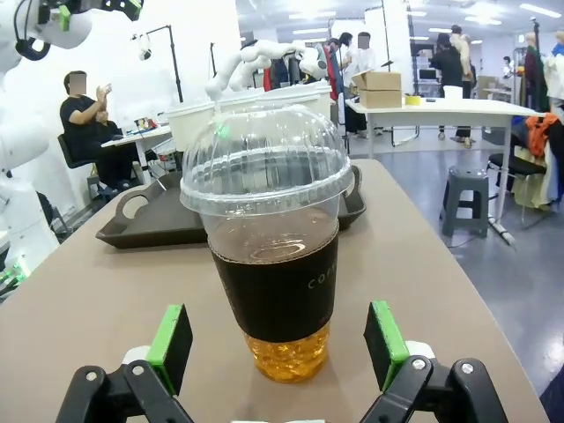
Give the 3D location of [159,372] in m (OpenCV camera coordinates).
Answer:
(-0.042, 0.052, 0.095)

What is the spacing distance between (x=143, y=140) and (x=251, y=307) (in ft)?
7.813

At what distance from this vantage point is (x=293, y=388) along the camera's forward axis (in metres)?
0.202

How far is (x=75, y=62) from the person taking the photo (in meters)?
2.583

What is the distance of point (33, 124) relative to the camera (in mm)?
541

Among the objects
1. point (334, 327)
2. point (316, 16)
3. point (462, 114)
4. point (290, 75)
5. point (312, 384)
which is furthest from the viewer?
point (316, 16)

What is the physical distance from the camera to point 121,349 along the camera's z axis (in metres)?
0.248

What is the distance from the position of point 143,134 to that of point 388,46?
372.3 centimetres

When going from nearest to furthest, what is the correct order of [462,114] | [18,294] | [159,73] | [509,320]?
[18,294]
[509,320]
[462,114]
[159,73]

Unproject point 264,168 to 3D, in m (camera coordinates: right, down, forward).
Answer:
(-0.008, -0.022, 0.137)

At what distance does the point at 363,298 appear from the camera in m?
0.280

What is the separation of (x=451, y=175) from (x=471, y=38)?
15.294ft

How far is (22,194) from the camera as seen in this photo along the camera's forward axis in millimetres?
545

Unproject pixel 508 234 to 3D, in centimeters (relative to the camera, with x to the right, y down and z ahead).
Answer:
(151.2, 10.4, 177.1)

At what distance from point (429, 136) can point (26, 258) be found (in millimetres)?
5053

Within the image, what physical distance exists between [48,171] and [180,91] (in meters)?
1.672

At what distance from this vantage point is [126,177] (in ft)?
9.486

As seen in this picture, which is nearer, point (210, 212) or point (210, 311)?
point (210, 212)

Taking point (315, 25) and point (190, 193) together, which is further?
point (315, 25)

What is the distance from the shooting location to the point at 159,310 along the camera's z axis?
0.296m

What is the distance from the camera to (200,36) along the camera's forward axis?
237.0cm

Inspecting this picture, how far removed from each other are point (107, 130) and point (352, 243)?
2859 mm

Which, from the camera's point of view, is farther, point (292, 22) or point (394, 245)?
point (292, 22)
